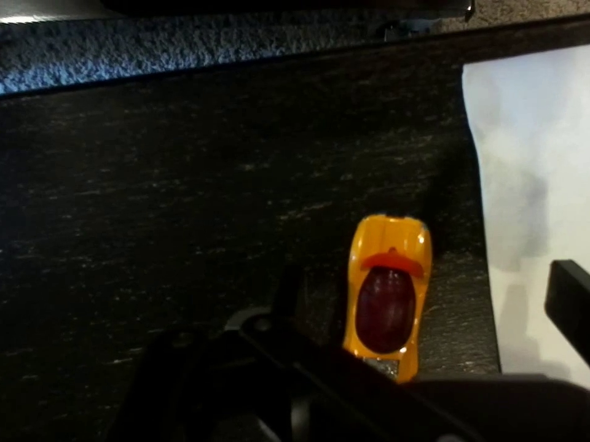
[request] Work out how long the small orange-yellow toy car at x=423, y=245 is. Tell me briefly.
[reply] around 5.4 centimeters
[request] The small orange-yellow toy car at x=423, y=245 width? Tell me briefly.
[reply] It's about 2.9 centimeters across.
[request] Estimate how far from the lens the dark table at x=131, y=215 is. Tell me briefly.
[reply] Around 17.8 centimeters.
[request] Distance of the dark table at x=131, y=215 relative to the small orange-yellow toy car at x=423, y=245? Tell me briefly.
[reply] Approximately 11.4 centimeters.
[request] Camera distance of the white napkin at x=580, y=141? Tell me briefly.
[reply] The white napkin at x=580, y=141 sits about 18.0 centimeters away.
